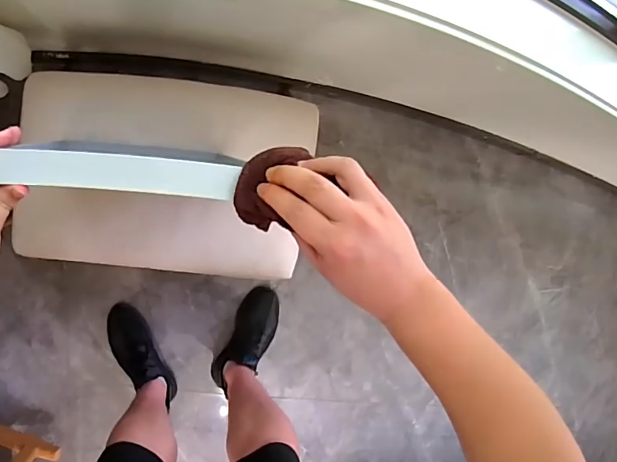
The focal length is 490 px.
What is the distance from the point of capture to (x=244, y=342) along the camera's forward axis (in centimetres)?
112.1

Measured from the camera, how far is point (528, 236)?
1405 millimetres

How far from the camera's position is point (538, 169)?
1382 millimetres

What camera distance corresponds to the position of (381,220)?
377mm

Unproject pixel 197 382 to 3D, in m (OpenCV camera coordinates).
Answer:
(-0.282, 0.388, 1.186)

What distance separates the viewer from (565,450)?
302 mm

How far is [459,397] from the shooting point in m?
0.34

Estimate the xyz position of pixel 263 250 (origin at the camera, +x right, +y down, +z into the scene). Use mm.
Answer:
(-72, 31, 777)

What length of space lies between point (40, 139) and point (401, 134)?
90.6 centimetres

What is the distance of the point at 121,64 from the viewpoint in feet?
3.34

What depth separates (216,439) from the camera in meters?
1.20

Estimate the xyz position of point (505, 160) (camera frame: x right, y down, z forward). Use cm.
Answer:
(57.7, -22.1, 133.5)

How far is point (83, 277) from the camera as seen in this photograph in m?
1.08
